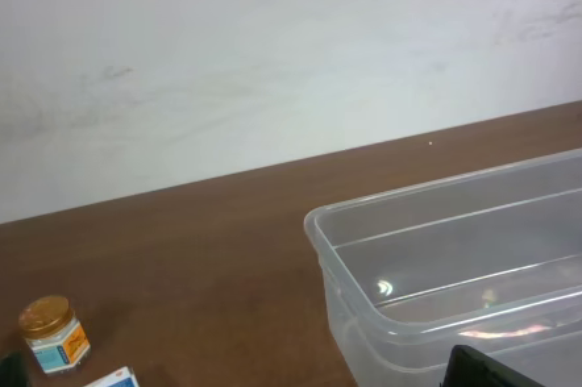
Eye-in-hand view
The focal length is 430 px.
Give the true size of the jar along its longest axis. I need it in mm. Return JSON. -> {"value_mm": 58}
